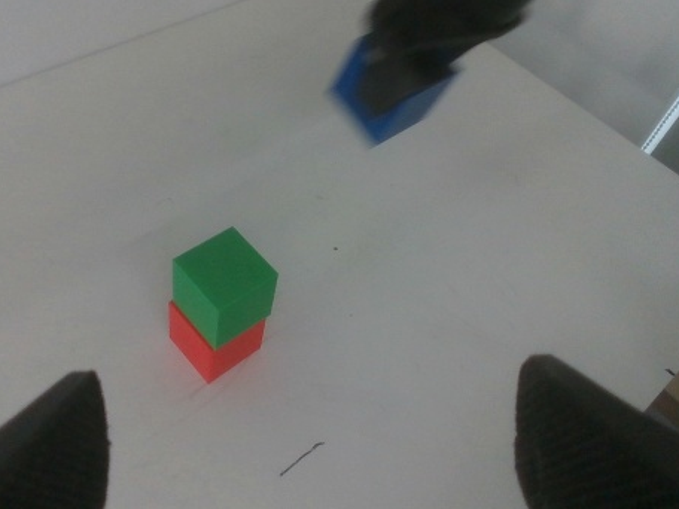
Q1. The green cube located at (224, 276) — how wide is it in reality?
1: 4.3cm
2: 10.0cm
3: 15.2cm
4: 6.5cm
A1. 4

Q2. How far away does the green cube located at (224, 276) sit from the point where this was shot?
1: 65.7cm
2: 43.9cm
A2. 2

